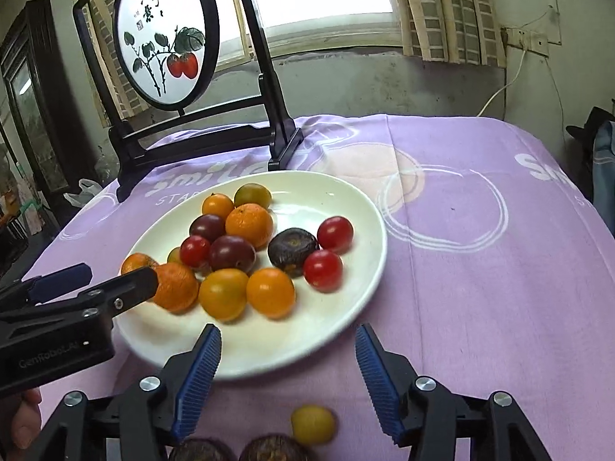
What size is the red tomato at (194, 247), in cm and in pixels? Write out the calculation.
Actual size ~ 2.9 cm
Endpoints: (191, 267), (197, 235)
Size in the image = sqrt((197 - 191)**2 + (267 - 235)**2) = 33 px
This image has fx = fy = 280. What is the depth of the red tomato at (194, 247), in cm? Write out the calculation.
Distance = focal length * actual size / size in the image = 280 * 2.9 / 33 = 24.6 cm
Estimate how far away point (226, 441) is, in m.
0.151
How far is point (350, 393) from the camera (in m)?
0.162
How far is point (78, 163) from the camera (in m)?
1.188
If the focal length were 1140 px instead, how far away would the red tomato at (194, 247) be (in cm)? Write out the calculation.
Distance = focal length * actual size / size in the image = 1140 * 2.9 / 33 = 100.2 cm
